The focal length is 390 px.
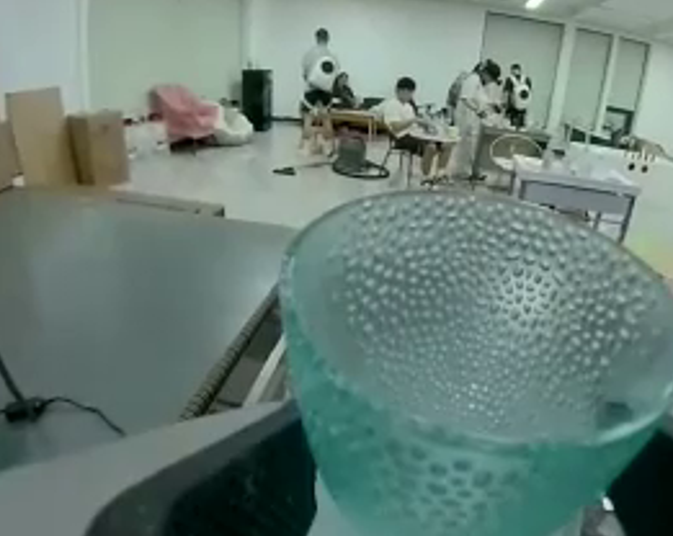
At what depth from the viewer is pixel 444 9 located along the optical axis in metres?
4.97

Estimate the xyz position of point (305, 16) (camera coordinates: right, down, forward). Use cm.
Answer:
(-69.8, -404.9, 573.3)

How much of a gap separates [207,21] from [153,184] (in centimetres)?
308.1

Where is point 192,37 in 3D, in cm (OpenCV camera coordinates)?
(-217.6, -311.1, 499.7)

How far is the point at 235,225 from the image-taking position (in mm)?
2564

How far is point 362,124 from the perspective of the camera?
6049 millimetres

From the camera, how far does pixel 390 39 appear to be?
5.47 metres

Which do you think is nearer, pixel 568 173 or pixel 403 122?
pixel 568 173

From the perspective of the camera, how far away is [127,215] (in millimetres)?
2669

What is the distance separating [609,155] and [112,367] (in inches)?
210.56

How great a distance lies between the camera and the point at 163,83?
4.80 meters

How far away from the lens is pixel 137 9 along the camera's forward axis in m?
3.99

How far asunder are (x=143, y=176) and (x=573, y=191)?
3.96m

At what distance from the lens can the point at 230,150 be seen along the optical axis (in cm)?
508.1

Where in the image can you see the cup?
(483, 356)

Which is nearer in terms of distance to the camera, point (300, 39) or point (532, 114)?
point (532, 114)

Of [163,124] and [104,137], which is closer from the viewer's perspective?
[104,137]

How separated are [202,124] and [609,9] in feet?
19.66
